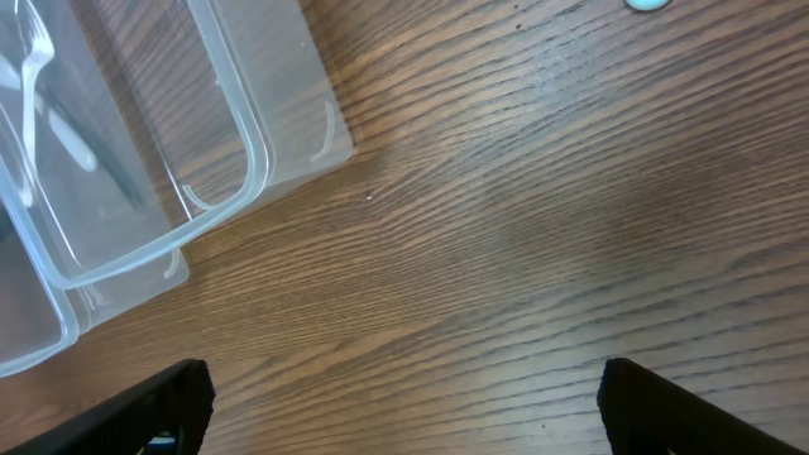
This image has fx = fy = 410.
left or right of the gripper, the fork?
Answer: I'd say left.
Give the horizontal offset in the image from the fingertips to the white utensil at x=77, y=147.
Answer: 11.3 inches to the left, approximately.
In gripper-forward terms, how far away is the fork from the tips?
Answer: 12.0 inches.
How far forward until the jaws are level with the white utensil at x=77, y=147?
Answer: 11.1 inches ahead.
